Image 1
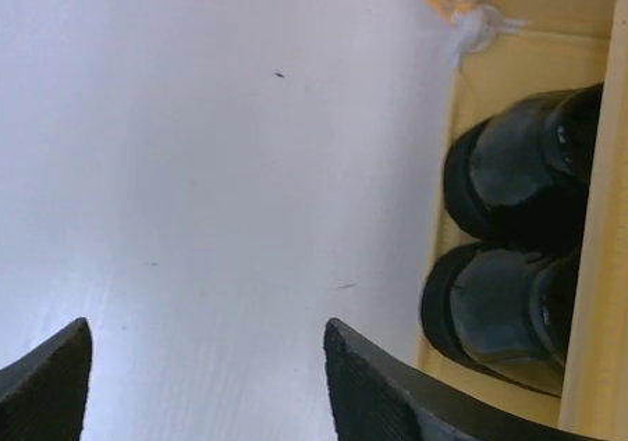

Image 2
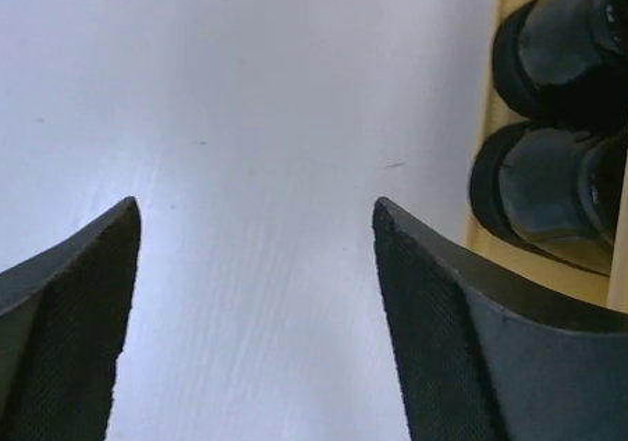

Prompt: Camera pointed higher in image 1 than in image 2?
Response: Yes

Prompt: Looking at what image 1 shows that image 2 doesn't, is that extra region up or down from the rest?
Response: Up

